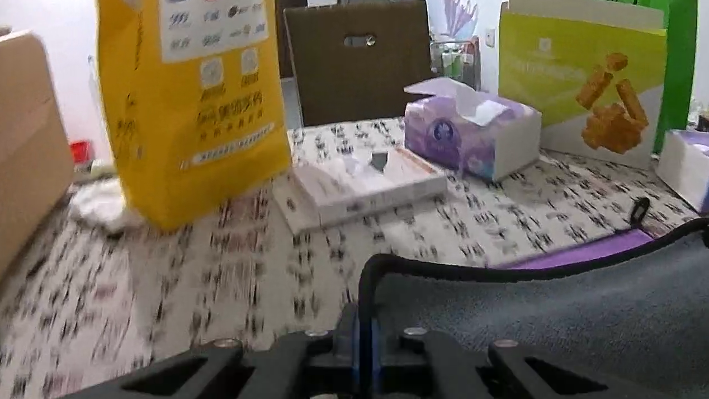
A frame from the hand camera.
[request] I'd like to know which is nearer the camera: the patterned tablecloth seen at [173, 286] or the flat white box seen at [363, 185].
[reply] the patterned tablecloth
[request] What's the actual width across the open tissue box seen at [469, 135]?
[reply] 9.4 centimeters
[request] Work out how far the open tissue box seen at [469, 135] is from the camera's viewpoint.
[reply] 42.4 centimeters
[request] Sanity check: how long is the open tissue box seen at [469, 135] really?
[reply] 16.7 centimeters
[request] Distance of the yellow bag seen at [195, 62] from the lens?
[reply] 32.2 centimeters
